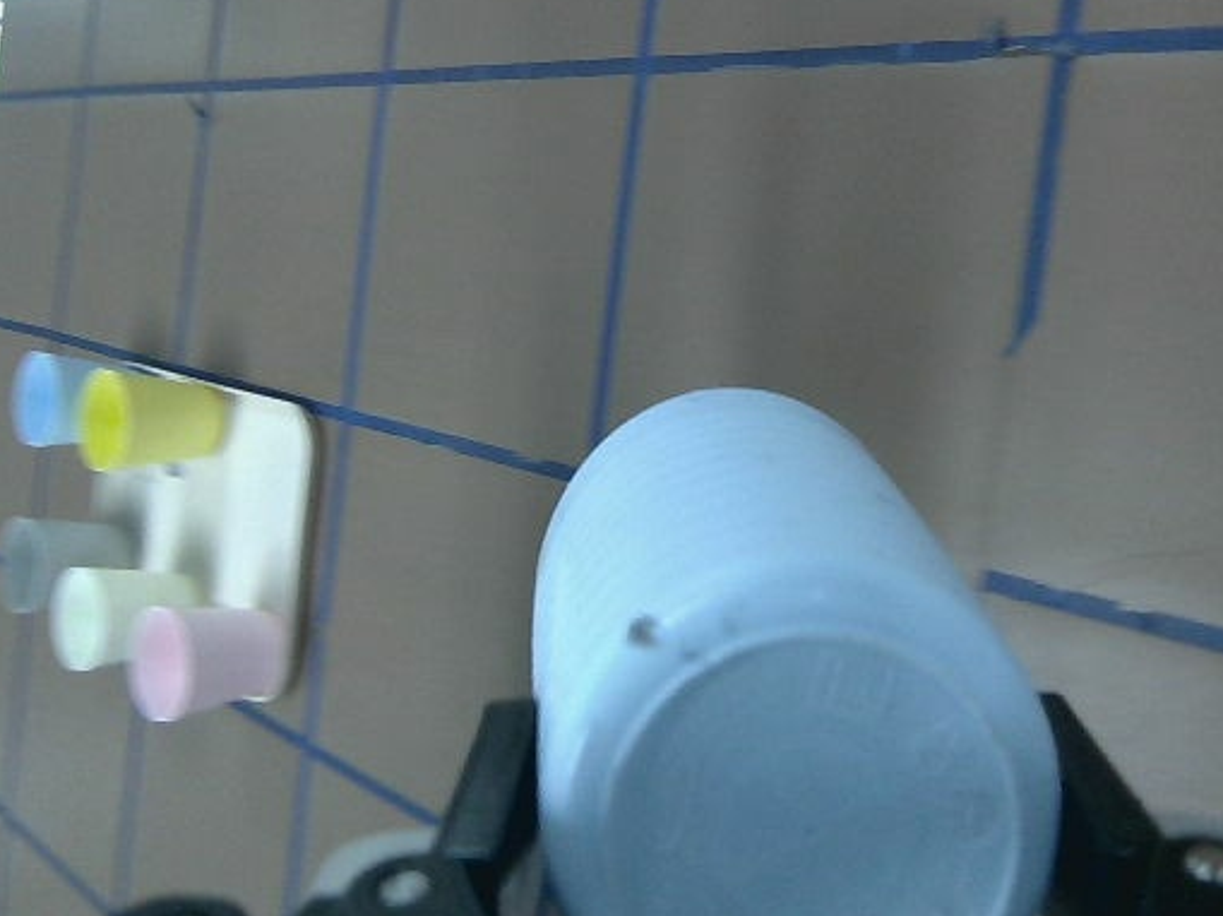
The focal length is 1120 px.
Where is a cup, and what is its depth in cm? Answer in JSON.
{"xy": [195, 659], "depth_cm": 74.7}
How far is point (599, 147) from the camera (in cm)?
65.5
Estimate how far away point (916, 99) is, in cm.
53.0
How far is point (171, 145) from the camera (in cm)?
96.3
